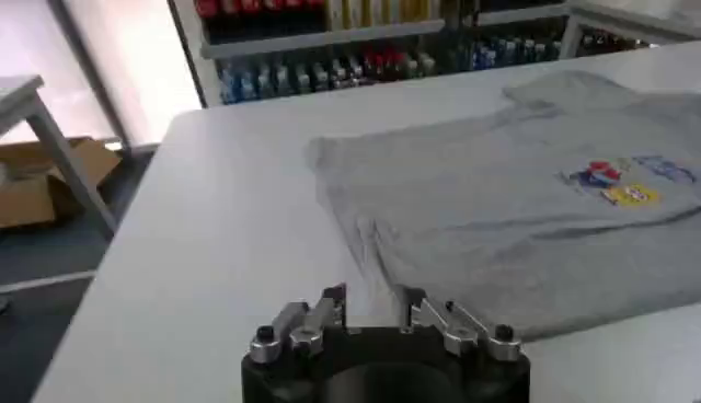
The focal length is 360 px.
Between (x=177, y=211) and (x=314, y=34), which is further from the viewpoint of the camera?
(x=314, y=34)

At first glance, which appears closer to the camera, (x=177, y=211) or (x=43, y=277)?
(x=177, y=211)

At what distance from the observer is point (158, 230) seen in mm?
388

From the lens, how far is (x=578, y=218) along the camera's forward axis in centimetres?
35.8

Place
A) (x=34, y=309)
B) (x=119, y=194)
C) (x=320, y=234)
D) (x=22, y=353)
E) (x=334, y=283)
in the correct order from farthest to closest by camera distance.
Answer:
(x=119, y=194), (x=34, y=309), (x=22, y=353), (x=320, y=234), (x=334, y=283)

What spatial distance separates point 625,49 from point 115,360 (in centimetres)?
201.5

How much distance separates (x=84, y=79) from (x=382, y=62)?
1496 millimetres

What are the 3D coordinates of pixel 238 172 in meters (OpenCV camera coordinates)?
(-0.147, -0.044, 0.470)

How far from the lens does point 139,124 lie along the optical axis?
1.961m

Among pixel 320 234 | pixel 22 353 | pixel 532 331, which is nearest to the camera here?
pixel 532 331

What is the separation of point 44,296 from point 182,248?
135.5 centimetres

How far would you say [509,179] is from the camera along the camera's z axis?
41.6 cm

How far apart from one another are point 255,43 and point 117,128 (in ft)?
3.751

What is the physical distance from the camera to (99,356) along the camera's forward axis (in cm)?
27.5

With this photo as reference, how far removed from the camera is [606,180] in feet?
1.314

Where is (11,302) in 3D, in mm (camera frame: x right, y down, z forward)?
(-1213, 344, 1282)

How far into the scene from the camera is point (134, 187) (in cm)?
184.9

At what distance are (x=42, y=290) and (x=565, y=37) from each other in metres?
2.113

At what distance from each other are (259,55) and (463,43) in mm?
796

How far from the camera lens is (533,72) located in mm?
677

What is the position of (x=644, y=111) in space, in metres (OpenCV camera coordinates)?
(0.428, -0.139, 0.523)

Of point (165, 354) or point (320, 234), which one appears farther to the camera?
point (320, 234)

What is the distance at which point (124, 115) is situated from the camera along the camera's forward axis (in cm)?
191.8
